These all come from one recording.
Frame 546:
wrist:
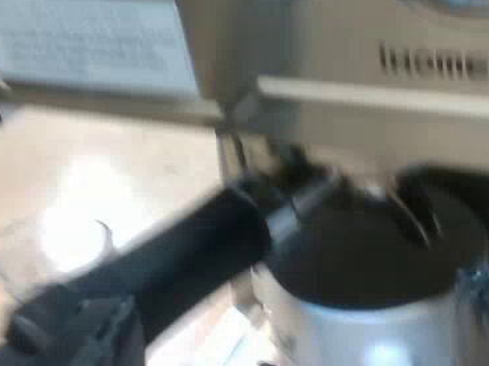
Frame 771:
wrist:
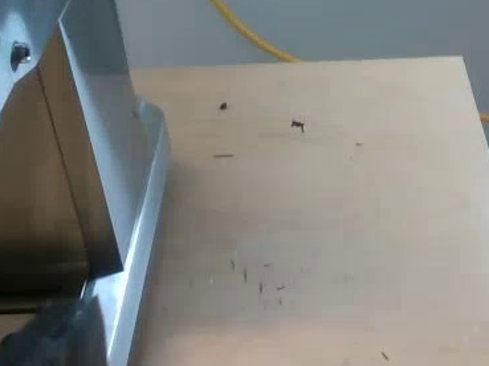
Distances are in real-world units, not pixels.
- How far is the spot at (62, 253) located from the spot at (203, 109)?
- Approx. 273 mm.
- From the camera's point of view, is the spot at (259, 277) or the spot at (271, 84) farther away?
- The spot at (271, 84).
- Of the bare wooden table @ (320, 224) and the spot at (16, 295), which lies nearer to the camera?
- The spot at (16, 295).
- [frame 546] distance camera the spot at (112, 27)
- Approx. 215 mm.
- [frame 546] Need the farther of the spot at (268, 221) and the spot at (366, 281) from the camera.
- The spot at (366, 281).
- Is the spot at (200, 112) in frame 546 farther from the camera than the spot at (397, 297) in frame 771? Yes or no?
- No.
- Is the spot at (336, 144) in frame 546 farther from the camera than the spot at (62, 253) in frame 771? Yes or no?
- No.
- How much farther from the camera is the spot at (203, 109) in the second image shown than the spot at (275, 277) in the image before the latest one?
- 467 mm.
